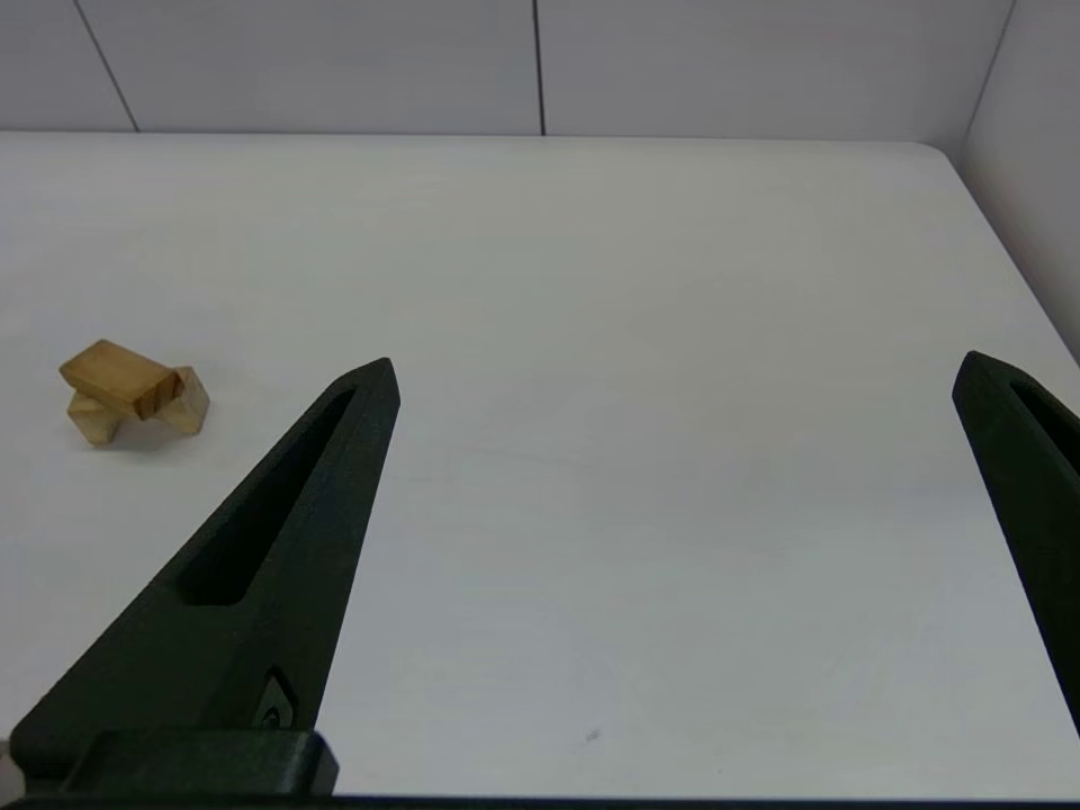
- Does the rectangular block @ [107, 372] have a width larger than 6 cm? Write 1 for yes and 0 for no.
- 0
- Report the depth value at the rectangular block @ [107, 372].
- 37.9 cm
